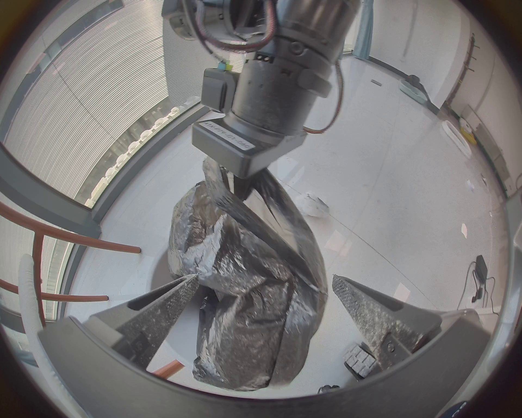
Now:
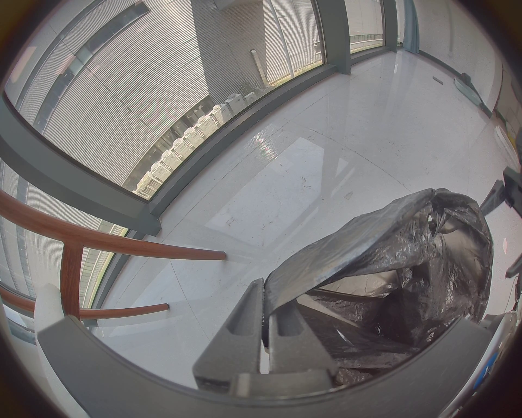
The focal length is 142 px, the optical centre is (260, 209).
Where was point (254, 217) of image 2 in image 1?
[161, 217]
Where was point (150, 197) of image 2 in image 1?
[94, 205]
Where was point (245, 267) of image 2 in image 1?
[153, 258]
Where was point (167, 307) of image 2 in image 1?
[107, 297]
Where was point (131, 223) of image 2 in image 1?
[77, 227]
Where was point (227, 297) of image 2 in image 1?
[142, 282]
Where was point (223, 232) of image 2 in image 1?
[140, 231]
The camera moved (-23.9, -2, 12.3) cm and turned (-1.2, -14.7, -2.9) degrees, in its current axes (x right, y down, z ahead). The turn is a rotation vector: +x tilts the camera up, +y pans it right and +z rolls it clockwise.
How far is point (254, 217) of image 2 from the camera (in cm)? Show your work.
Same point in image 1: (161, 217)
Lens distortion: too large to triangulate
Depth by eye ≈ 45.4 cm
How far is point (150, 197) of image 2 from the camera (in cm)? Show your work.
Same point in image 1: (94, 205)
Lens distortion: too large to triangulate
Depth by eye ≈ 61.1 cm
